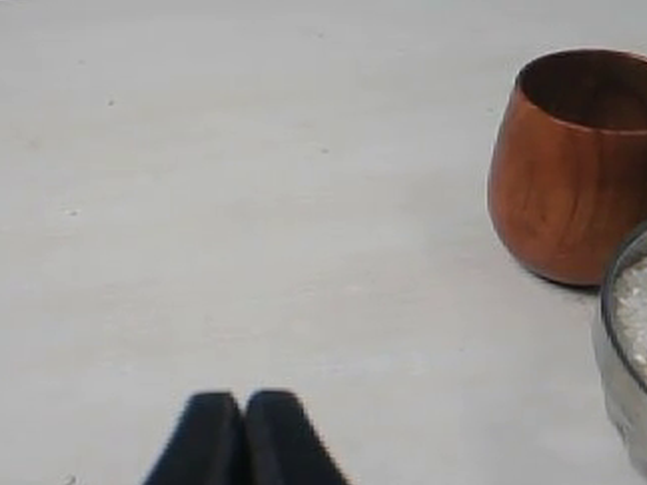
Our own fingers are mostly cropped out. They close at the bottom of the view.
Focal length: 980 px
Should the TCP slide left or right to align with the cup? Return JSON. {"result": "right"}
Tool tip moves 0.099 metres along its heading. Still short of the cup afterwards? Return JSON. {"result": true}
